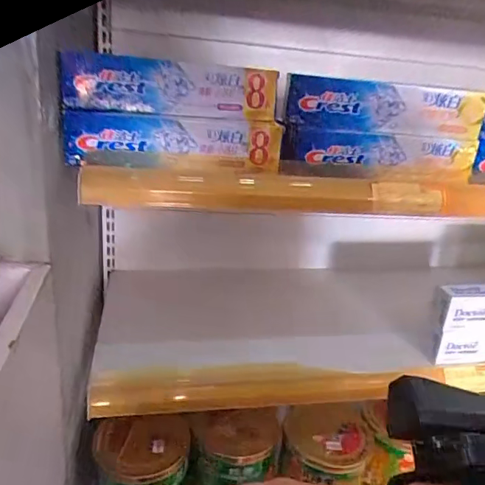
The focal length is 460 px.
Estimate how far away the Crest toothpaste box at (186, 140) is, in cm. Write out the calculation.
Endpoints: (61, 135), (281, 146)
Physical size ≈ 23.5 cm
Size in the image = sqrt((281 - 61)^2 + (146 - 135)^2) = 220 px
Distance from the camera = focal length * physical size / size in the image = 460 * 23.5 / 220 = 49.1 cm
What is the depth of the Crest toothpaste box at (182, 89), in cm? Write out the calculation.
Endpoints: (59, 79), (276, 93)
Physical size ≈ 23.0 cm
Size in the image = sqrt((276 - 59)^2 + (93 - 79)^2) = 217 px
Distance from the camera = focal length * physical size / size in the image = 460 * 23.0 / 217 = 48.8 cm
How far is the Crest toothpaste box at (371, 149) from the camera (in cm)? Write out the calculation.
Endpoints: (280, 149), (484, 164)
Physical size ≈ 24.5 cm
Size in the image = sqrt((484 - 280)^2 + (164 - 149)^2) = 205 px
Distance from the camera = focal length * physical size / size in the image = 460 * 24.5 / 205 = 55.0 cm
